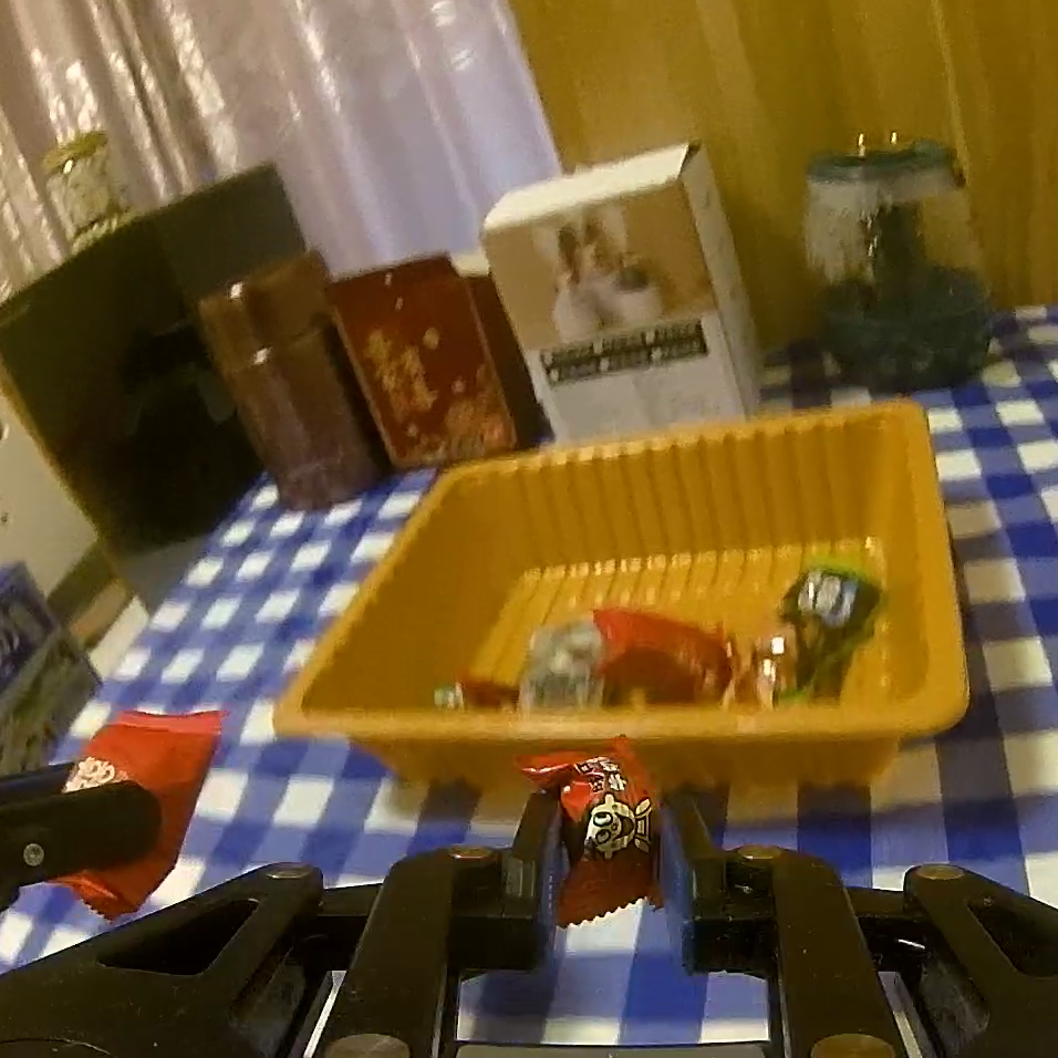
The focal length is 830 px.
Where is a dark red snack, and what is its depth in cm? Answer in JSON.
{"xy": [656, 657], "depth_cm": 34.5}
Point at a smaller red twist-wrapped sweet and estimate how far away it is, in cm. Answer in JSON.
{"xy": [608, 798], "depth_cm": 13.8}
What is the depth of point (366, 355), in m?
0.577
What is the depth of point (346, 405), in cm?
61.1
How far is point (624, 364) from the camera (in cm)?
52.0
